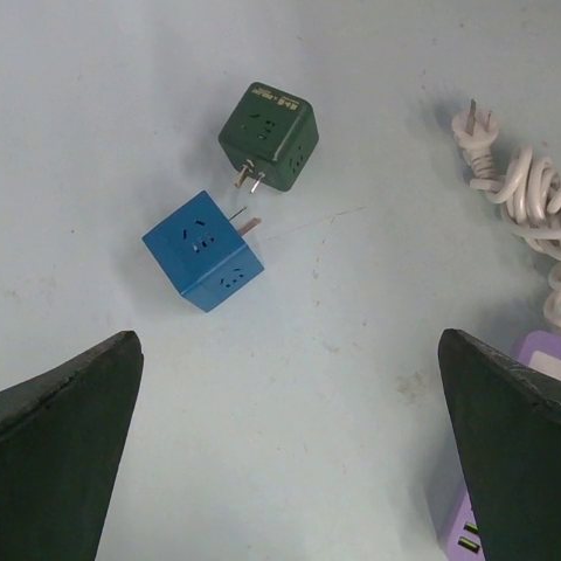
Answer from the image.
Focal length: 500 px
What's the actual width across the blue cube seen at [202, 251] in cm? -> about 5.8 centimetres
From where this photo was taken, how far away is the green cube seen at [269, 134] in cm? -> about 37.3 centimetres
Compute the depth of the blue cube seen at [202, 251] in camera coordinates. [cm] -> about 35.2 centimetres
